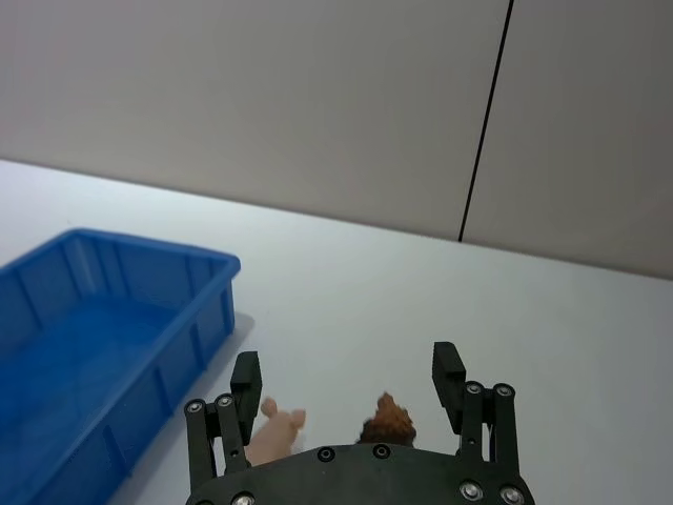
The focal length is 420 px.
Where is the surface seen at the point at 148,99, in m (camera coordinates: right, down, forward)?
(-0.262, -0.217, 0.580)

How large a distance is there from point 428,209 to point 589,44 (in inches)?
9.45

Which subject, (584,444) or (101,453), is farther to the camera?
(584,444)

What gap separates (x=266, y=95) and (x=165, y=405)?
0.392 meters

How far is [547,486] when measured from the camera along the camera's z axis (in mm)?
272

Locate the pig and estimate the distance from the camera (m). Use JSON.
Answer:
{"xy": [274, 421], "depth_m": 0.255}

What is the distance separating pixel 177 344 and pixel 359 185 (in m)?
0.339

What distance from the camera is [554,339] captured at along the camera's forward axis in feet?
1.274

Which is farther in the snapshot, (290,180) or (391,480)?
(290,180)

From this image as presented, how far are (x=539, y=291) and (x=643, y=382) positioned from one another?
0.421 feet

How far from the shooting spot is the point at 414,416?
313 millimetres

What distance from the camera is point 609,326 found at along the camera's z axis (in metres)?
0.403

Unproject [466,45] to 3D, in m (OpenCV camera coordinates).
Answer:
(0.141, -0.221, 0.438)

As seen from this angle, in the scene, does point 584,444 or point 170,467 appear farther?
point 584,444

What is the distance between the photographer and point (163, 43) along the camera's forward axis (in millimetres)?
533

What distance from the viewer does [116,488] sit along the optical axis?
0.254m

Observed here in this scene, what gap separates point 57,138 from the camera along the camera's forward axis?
2.178 ft

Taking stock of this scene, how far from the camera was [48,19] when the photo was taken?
0.563 meters

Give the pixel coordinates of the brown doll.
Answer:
[387,418]
